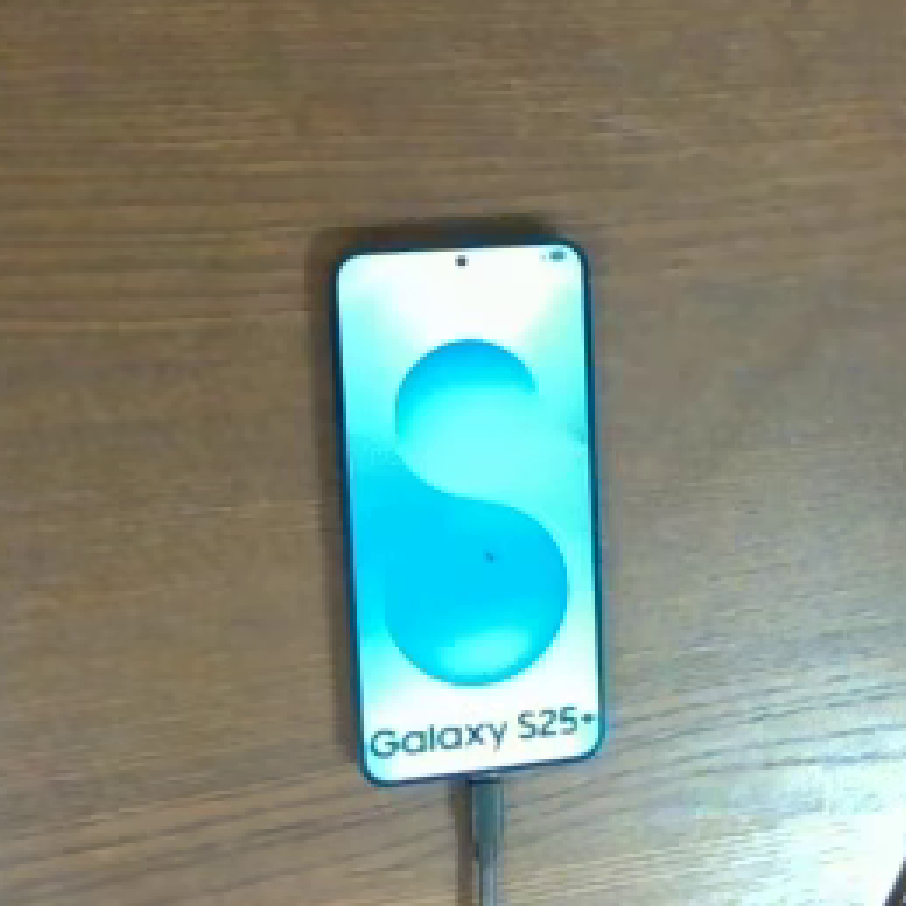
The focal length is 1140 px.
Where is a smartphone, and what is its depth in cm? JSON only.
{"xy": [466, 330], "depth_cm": 32.7}
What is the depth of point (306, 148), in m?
0.325
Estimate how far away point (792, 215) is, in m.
0.356
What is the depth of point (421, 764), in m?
0.335
